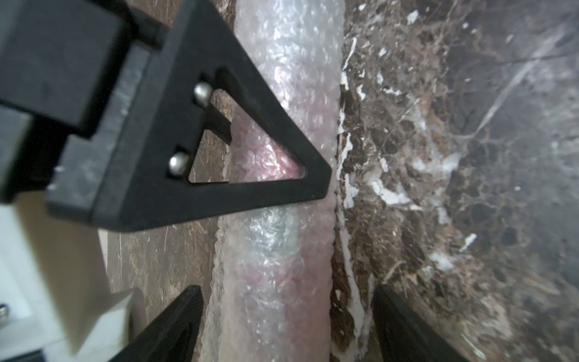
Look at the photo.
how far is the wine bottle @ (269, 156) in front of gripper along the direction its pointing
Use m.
It's 0.028 metres.
